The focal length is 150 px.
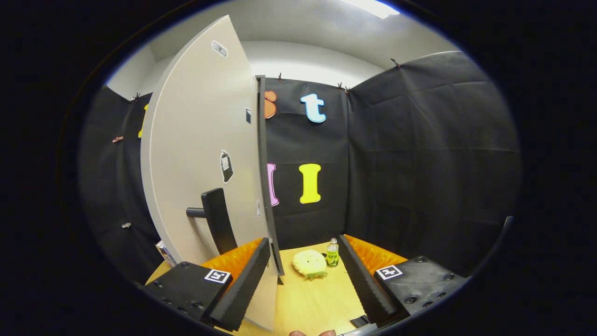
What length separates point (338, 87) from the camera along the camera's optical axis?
39.66 inches

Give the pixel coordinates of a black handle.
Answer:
[217,220]

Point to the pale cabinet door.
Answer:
(204, 154)

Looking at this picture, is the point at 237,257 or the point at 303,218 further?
the point at 303,218

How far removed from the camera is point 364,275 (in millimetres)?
69

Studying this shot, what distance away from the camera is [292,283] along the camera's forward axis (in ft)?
1.646

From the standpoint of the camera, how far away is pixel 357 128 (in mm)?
981

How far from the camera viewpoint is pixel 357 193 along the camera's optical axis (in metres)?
1.015

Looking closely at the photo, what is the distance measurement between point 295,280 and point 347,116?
1222mm

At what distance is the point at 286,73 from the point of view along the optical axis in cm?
92.1

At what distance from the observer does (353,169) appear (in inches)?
40.71

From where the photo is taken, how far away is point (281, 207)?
37.34 inches

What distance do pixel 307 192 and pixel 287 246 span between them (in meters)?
0.475

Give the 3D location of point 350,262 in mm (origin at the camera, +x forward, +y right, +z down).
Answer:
(98, 39, 81)

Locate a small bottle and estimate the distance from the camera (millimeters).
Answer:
[332, 253], 581 millimeters

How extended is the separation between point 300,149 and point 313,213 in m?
0.502

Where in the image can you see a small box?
(163, 252)

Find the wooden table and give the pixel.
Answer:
(307,299)

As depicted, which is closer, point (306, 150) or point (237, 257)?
point (237, 257)

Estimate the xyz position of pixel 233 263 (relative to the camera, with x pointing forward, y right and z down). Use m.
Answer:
(0.087, -0.051, 0.077)
